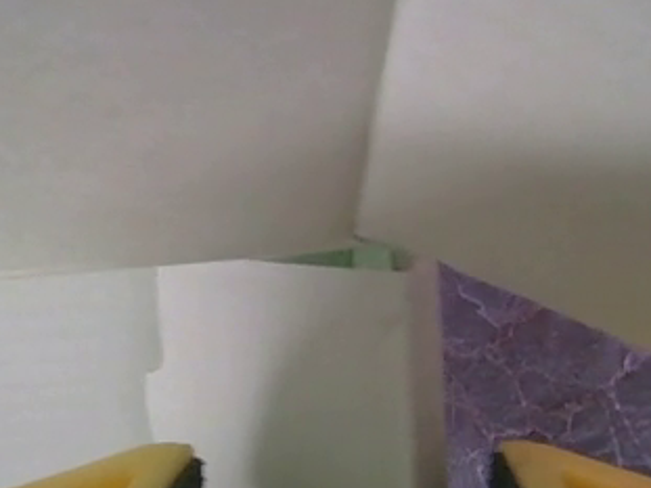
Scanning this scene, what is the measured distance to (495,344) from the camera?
0.617ft

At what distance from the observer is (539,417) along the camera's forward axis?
181 millimetres

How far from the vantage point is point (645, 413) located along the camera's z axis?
0.166 metres

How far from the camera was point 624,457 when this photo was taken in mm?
169

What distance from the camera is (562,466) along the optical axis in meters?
0.084

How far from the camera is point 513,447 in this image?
87 millimetres
